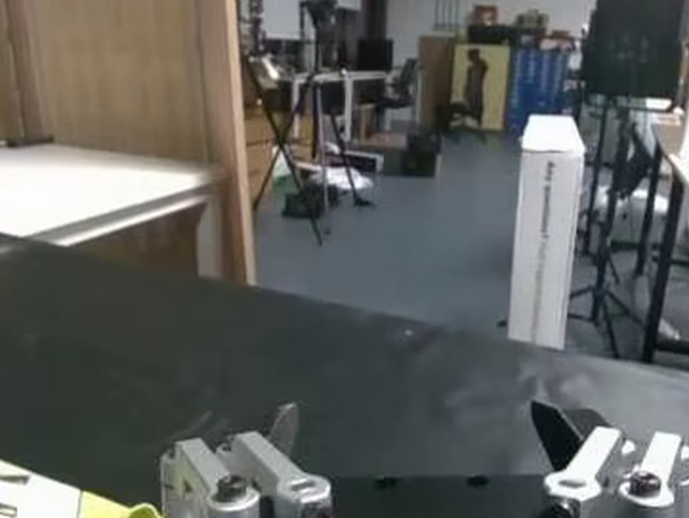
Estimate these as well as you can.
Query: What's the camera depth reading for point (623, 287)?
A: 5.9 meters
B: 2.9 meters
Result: B
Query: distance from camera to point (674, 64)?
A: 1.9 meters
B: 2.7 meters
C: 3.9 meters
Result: A
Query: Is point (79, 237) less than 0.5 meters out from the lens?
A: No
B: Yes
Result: A
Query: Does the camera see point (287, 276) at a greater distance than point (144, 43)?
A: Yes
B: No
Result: A
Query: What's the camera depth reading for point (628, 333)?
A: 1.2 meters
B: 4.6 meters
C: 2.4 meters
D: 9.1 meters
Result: C
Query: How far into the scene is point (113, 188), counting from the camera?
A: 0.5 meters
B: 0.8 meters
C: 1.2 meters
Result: C
